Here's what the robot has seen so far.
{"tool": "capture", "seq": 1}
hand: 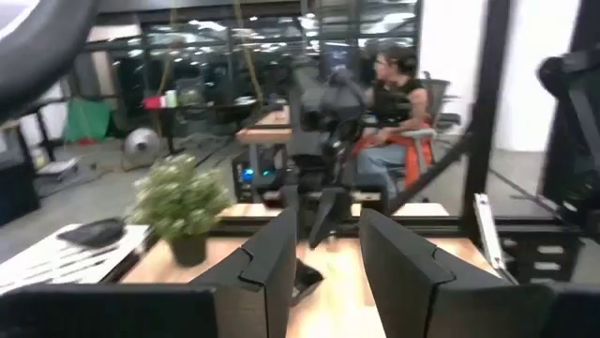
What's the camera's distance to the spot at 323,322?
0.47m
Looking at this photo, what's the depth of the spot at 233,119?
4.07m
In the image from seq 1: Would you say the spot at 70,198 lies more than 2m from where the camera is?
Yep
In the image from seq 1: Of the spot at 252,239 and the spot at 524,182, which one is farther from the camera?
The spot at 524,182
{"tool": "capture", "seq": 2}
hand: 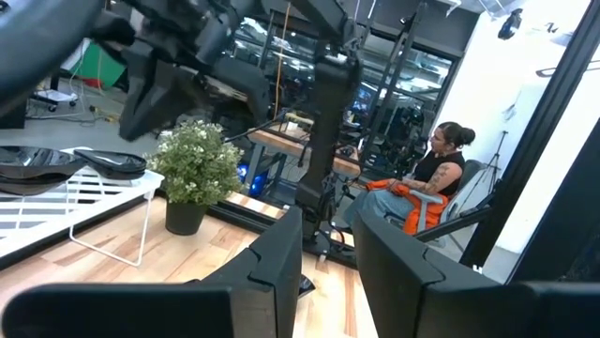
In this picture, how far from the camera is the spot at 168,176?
0.50m
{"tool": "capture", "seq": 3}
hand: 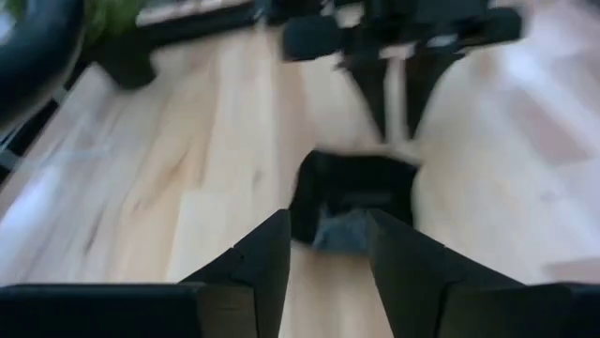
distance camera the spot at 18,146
0.37m
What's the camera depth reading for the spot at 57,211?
0.29m
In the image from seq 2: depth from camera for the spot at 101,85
4.49m
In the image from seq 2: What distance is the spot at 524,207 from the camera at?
3.11m
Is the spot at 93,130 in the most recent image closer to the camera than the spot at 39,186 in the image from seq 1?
Yep
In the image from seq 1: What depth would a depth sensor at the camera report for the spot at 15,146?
3.02m
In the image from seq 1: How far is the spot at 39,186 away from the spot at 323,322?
4.25m
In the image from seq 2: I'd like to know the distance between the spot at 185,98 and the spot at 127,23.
0.08m
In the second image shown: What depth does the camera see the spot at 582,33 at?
0.51m
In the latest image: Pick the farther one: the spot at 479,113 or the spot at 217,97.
The spot at 217,97
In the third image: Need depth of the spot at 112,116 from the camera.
0.39m
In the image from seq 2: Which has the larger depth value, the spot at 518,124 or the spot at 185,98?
The spot at 518,124
